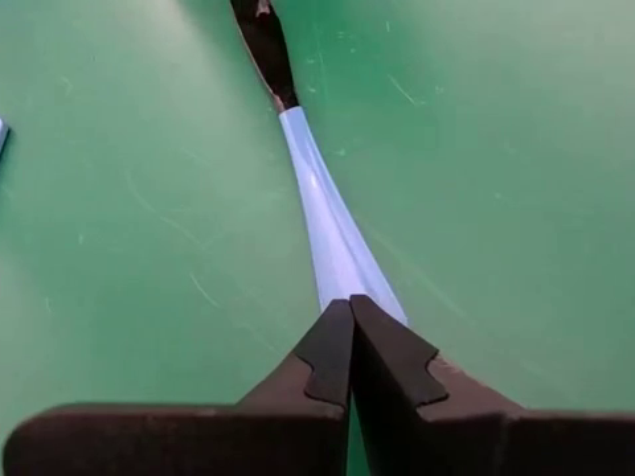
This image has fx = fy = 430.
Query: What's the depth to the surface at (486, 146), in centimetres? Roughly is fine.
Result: About 12cm.
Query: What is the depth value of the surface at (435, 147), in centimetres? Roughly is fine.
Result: About 12cm.
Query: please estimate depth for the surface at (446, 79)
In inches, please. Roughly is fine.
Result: About 5in.
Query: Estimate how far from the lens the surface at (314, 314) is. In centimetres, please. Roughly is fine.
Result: About 10cm.
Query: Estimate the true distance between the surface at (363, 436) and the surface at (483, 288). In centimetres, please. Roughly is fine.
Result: About 4cm.
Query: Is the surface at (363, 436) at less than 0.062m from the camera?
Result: Nope.
